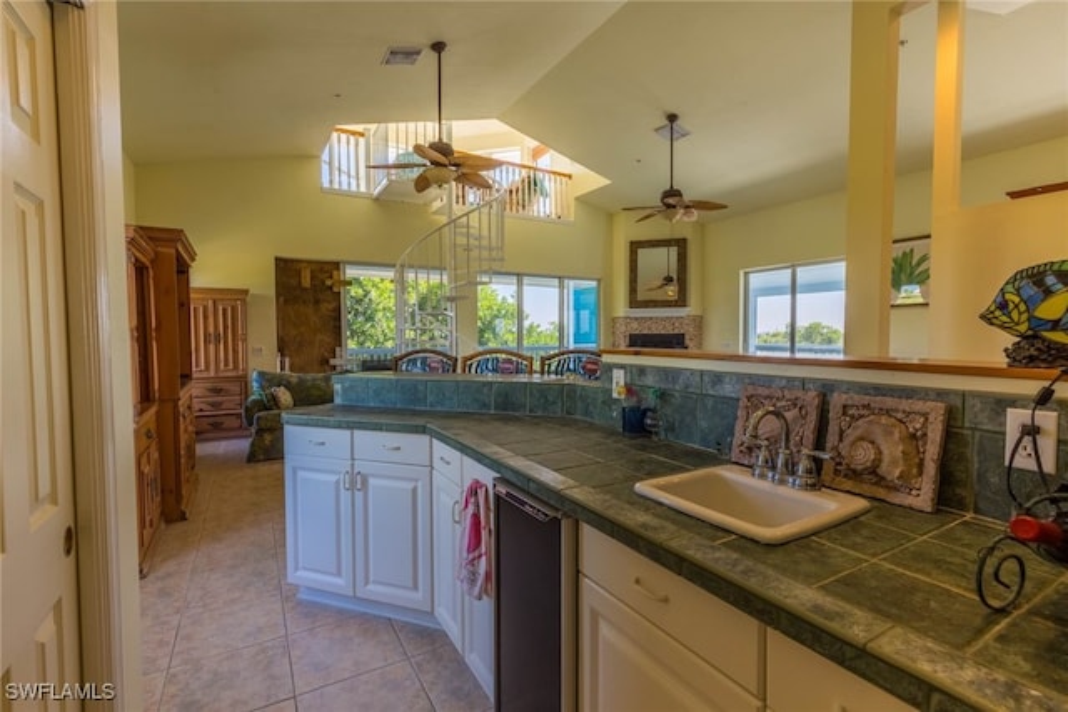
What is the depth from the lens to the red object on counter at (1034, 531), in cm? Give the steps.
Edges: (1008, 525), (1067, 535)
Actual size across the line of sight ≈ 8.8 cm
Size in pixels = √((1067 - 1008)² + (535 - 525)²) = 60 px
Focal length ≈ 500 px
Distance = focal length × actual size / size in pixels = 500 × 8.8 / 60 = 73.3 cm
